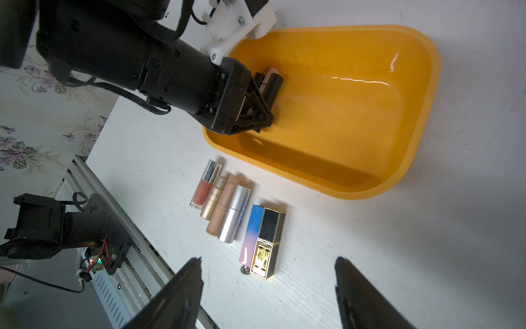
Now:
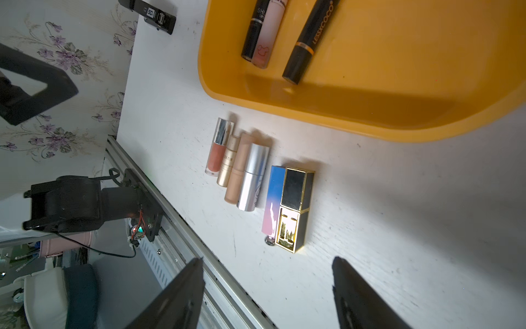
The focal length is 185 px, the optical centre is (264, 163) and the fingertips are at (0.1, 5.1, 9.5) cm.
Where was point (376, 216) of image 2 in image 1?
[328, 249]
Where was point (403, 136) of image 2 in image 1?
[343, 195]
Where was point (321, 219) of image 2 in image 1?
[289, 252]
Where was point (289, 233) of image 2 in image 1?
[263, 262]
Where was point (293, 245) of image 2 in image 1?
[265, 273]
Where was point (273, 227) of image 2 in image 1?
[249, 258]
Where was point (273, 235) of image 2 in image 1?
[248, 264]
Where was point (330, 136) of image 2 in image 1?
[298, 186]
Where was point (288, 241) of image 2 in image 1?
[262, 269]
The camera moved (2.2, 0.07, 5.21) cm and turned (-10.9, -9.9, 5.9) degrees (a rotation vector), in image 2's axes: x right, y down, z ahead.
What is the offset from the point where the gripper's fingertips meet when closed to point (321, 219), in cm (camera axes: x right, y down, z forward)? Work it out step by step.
Same point in image 1: (289, 252)
Lens distortion: small
With the camera's turn undone = (289, 252) rotated by (10.9, 9.9, -5.9) degrees = (327, 210)
Disparity in y = 210 - 219 = -9 px, too small to triangulate
Depth: about 18.1 cm
Right of the camera: about 5.6 cm
Down from the camera: about 5.2 cm
Offset = (right, down, depth) - fingertips = (5.6, 5.2, 18.1) - (0.1, 5.1, 9.5) = (5.5, 0.1, 8.6) cm
Would the fingertips close on that exact spot? no
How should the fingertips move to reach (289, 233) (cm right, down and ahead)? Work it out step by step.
Same point in image 1: (263, 262)
Lens distortion: small, but non-square pixels can throw off triangulation
Depth: about 17.8 cm
Right of the camera: about 2.4 cm
Down from the camera: about 6.3 cm
Offset = (right, down, depth) - fingertips = (2.4, 6.3, 17.8) - (0.1, 5.1, 9.5) = (2.3, 1.2, 8.3) cm
Would the fingertips close on that exact spot? no
